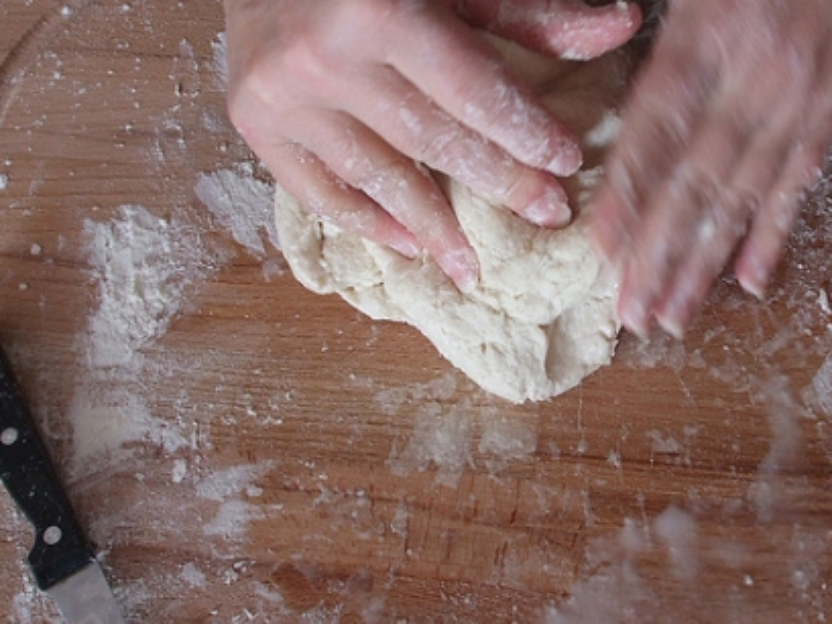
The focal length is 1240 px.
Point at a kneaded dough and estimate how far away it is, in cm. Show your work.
Location: (519, 261)
Opposite edges: (405, 322), (625, 74)
Size in pixels = √((625 - 405)² + (322 - 74)²) = 332 px
Physical size ≈ 15.0 cm
Depth = focal length · physical size / size in pixels = 1240 · 15.0 / 332 = 56.0 cm
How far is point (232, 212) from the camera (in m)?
0.612
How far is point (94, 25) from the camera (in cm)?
65.5
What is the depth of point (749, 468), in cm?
56.4
